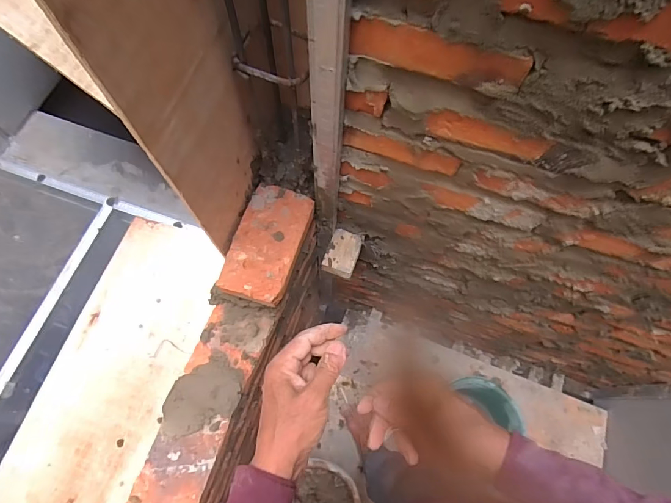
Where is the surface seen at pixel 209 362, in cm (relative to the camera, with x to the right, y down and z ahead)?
(-19.7, 17.3, 61.2)

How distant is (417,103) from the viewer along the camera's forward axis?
409 mm

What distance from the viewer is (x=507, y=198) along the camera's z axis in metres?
0.515

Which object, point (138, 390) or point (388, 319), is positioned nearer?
point (138, 390)

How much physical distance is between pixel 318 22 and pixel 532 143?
249 mm

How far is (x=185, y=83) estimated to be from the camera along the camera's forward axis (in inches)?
14.48

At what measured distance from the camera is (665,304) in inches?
25.55

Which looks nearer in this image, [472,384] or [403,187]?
[403,187]

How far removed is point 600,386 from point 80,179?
1.841m

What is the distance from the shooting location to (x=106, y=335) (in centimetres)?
110.6

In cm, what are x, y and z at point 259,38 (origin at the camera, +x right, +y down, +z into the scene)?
(-8.7, -24.4, 44.5)

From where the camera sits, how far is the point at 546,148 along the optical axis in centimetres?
40.6

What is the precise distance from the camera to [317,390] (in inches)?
13.43

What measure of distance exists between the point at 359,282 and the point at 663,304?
2.132 feet

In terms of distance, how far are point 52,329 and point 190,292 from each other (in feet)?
1.302

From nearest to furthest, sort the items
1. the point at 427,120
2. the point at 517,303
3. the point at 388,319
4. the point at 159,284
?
the point at 427,120 < the point at 517,303 < the point at 159,284 < the point at 388,319

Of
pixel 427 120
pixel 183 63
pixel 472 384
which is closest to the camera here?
pixel 183 63

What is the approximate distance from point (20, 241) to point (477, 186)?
1352 millimetres

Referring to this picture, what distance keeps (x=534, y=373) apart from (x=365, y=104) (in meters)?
1.160

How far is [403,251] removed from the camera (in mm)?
773

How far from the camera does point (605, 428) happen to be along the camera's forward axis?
3.894ft

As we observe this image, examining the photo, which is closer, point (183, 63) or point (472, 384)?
point (183, 63)

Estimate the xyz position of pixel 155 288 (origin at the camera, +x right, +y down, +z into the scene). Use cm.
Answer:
(-52.9, 10.9, 115.8)
